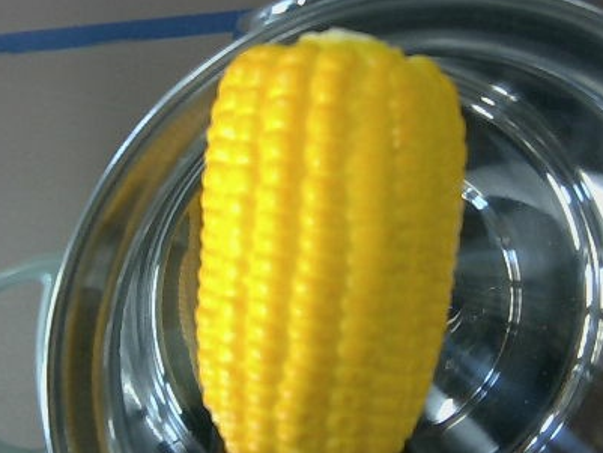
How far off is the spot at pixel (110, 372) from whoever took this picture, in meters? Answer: The camera is 0.217 m from the spot at pixel (110, 372).
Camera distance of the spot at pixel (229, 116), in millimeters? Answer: I'd say 131 mm.
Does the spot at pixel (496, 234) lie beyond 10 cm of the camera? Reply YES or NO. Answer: YES
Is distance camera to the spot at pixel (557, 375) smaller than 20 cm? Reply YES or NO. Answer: NO
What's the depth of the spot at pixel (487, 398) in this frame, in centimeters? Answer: I'd estimate 31.7 cm.
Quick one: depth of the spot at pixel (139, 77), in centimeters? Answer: Roughly 32.4 cm from the viewpoint.
